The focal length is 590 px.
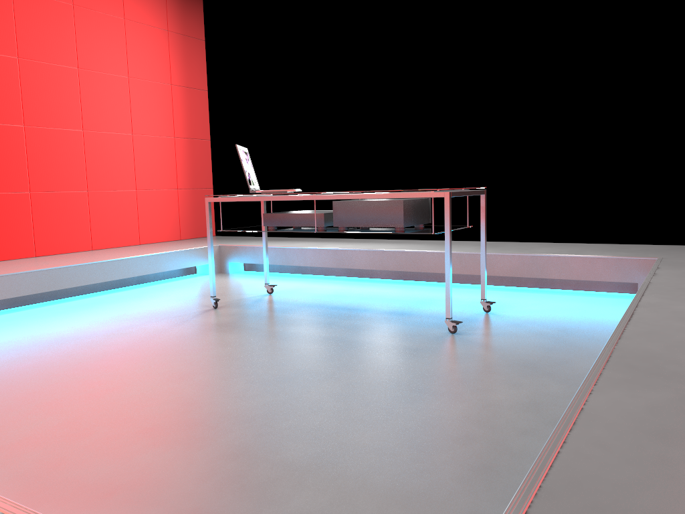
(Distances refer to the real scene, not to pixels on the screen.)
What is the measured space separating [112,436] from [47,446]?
0.57 ft

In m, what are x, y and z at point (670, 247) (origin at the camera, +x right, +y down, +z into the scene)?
(2.20, -0.06, 3.98)

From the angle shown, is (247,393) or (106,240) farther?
(106,240)

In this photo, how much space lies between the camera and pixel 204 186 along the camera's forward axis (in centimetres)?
613

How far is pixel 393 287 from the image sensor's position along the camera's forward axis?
421cm

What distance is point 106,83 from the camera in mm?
5086

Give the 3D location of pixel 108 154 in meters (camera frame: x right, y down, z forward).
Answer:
(-2.03, -0.89, 5.13)

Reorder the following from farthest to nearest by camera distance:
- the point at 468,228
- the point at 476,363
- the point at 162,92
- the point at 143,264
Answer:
1. the point at 162,92
2. the point at 468,228
3. the point at 143,264
4. the point at 476,363

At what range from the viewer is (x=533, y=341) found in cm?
265

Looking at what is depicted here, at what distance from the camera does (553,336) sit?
2733mm

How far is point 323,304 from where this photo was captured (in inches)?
144

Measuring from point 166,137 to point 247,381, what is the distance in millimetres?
4036

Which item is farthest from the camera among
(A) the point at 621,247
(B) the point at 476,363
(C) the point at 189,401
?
(A) the point at 621,247

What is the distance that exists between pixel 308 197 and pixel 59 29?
2.97 m

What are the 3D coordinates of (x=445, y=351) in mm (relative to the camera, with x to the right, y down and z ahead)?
(438, 404, 2533)

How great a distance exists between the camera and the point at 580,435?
1.06m

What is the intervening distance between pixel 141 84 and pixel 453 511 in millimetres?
5074

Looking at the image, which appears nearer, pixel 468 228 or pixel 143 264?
pixel 143 264

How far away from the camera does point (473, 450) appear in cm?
158

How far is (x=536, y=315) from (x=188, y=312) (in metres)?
1.99

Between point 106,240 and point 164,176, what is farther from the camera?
point 164,176

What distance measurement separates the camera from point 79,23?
15.9 ft

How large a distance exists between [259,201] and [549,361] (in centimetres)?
406
